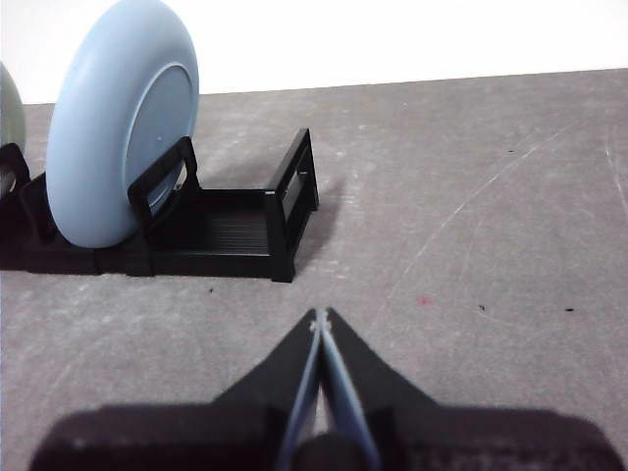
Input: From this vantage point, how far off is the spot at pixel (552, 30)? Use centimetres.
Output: It's about 66.0 cm away.
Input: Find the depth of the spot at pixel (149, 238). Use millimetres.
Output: The spot at pixel (149, 238) sits about 353 mm away.
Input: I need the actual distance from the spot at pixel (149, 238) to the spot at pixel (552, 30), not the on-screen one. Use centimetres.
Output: roughly 64.7 cm
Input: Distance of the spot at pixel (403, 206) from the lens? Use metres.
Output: I'd say 0.408 m.
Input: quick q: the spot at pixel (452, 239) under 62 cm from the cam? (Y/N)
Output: Y
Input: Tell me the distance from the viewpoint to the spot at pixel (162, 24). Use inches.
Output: It's roughly 12.1 in from the lens.
